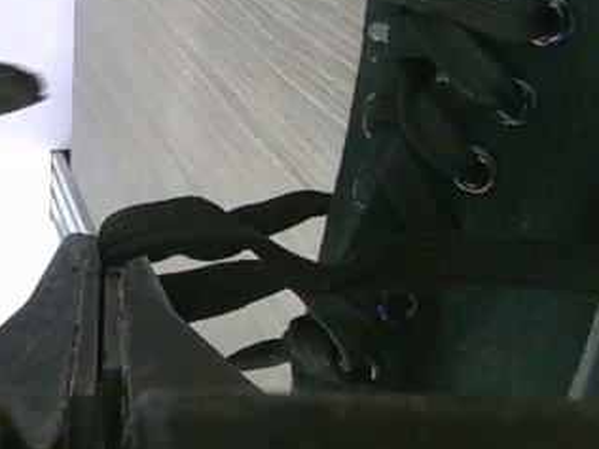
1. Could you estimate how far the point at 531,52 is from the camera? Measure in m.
0.152 m.
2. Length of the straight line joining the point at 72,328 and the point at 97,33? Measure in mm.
525 mm.
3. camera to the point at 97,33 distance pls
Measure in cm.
58.0 cm.
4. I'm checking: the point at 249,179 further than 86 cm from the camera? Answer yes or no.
No.
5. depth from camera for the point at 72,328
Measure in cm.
9.3 cm.
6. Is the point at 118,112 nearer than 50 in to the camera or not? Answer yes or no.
Yes.
